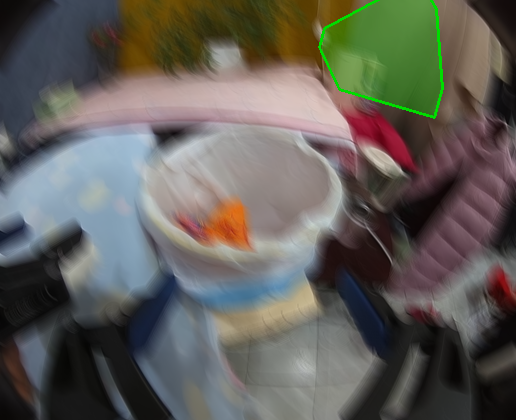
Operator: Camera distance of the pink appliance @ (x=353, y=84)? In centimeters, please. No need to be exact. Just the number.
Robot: 53
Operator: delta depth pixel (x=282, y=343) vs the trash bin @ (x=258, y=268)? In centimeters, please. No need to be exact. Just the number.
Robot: 56
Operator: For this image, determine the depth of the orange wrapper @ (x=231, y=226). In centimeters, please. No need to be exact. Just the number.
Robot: 34
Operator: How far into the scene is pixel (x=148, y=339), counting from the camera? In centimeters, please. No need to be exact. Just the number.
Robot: 6
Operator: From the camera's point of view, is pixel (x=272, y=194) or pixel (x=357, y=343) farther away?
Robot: pixel (x=357, y=343)
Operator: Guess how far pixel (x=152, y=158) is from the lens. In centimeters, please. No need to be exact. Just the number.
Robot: 30
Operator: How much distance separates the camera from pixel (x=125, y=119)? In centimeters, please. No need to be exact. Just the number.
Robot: 34
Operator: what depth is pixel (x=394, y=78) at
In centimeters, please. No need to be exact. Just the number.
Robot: 60
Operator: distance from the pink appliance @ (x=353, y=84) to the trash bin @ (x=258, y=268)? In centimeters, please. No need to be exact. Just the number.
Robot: 70
